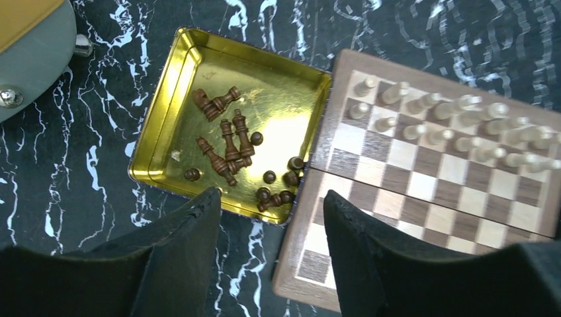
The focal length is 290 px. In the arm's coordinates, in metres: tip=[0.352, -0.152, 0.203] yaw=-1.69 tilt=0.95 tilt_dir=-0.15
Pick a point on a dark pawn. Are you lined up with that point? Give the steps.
Dark pawn: at (269, 176)
Going straight down, the gripper lands at: (266, 187)
Error right in the picture ~ 0.004 m
Error up in the picture ~ 0.013 m
Picture right, in the arm's axes = (cos(yaw), sin(yaw)) = (cos(-1.69), sin(-1.69)) = (-0.119, -0.993)
Picture up, in the arm's axes = (-sin(yaw), cos(yaw)) = (0.993, -0.119)
Move = error right * picture right + error up * picture up = 0.004 * (-0.119, -0.993) + 0.013 * (0.993, -0.119) = (0.012, -0.006) m
Goal = tip + move = (0.352, -0.152) + (0.012, -0.006) = (0.364, -0.158) m
Distance to move = sqrt(0.012**2 + (-0.006)**2) = 0.013 m
Lined up (within 0.02 m)? 0.013 < 0.02, so yes
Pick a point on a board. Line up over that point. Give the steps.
Board: at (475, 206)
Going straight down, the gripper lands at: (266, 187)
Error right in the picture ~ 0.236 m
Error up in the picture ~ -0.021 m
Picture right, in the arm's axes = (cos(yaw), sin(yaw)) = (cos(-1.69), sin(-1.69)) = (-0.119, -0.993)
Picture up, in the arm's axes = (-sin(yaw), cos(yaw)) = (0.993, -0.119)
Move = error right * picture right + error up * picture up = 0.236 * (-0.119, -0.993) + (-0.021) * (0.993, -0.119) = (-0.049, -0.232) m
Goal = tip + move = (0.352, -0.152) + (-0.049, -0.232) = (0.303, -0.384) m
Distance to move = sqrt((-0.049)**2 + (-0.232)**2) = 0.237 m
Lined up already (within 0.02 m)? 0.237 >= 0.02, so no
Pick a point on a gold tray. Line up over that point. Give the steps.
Gold tray: at (213, 63)
Going straight down, the gripper lands at: (266, 187)
Error right in the picture ~ -0.063 m
Error up in the picture ~ 0.146 m
Picture right, in the arm's axes = (cos(yaw), sin(yaw)) = (cos(-1.69), sin(-1.69)) = (-0.119, -0.993)
Picture up, in the arm's axes = (-sin(yaw), cos(yaw)) = (0.993, -0.119)
Move = error right * picture right + error up * picture up = -0.063 * (-0.119, -0.993) + 0.146 * (0.993, -0.119) = (0.152, 0.045) m
Goal = tip + move = (0.352, -0.152) + (0.152, 0.045) = (0.504, -0.107) m
Distance to move = sqrt(0.152**2 + 0.045**2) = 0.159 m
Lined up already (within 0.02 m)? 0.159 >= 0.02, so no
